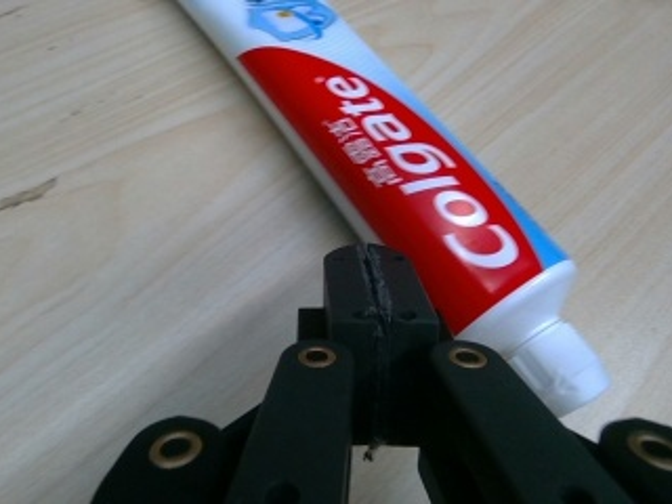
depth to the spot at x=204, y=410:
11.4 centimeters
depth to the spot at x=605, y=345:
13.7 centimeters
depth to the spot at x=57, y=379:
11.2 centimeters
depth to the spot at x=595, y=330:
13.9 centimeters
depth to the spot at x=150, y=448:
5.5 centimeters
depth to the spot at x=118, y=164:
14.3 centimeters
